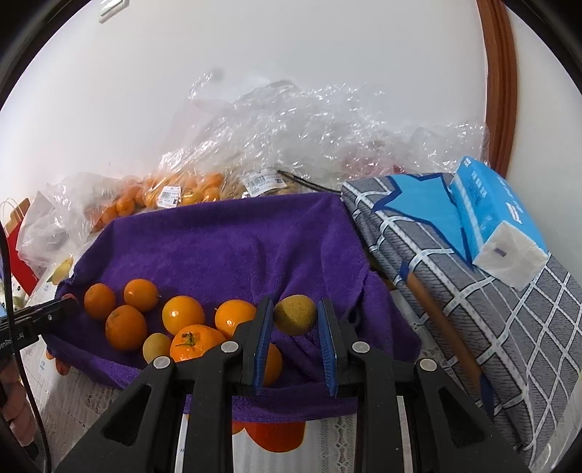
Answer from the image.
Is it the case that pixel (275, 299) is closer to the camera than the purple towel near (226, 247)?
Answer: Yes
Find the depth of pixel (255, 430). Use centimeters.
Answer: 10.6 centimeters
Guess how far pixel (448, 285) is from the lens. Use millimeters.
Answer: 123 millimeters
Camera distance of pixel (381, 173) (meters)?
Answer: 0.281 meters
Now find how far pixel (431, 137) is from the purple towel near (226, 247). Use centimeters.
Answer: 39.9 centimeters
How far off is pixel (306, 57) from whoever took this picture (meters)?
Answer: 0.274 meters
